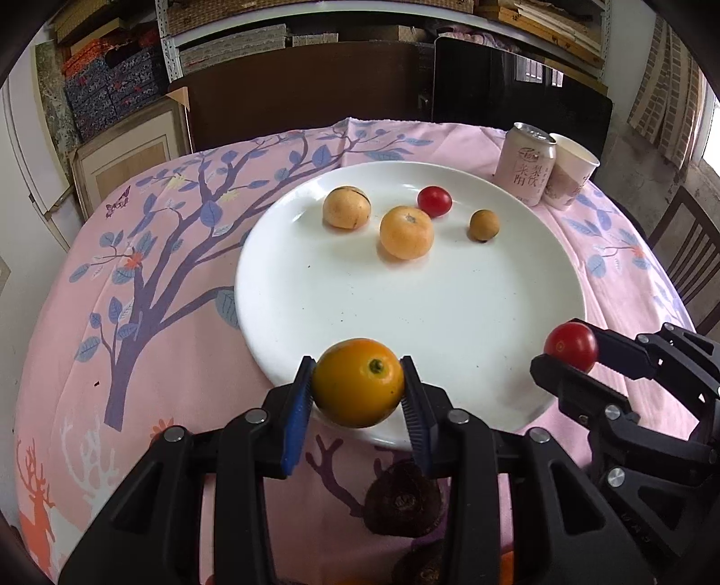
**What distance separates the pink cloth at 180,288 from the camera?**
0.204 m from the camera.

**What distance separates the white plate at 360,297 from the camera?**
0.193 m from the camera.

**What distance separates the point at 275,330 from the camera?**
0.159 m from the camera.

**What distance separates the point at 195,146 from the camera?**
0.782 m from the camera.

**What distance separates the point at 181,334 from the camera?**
0.179 m from the camera.

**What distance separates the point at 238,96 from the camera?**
0.703 m from the camera.

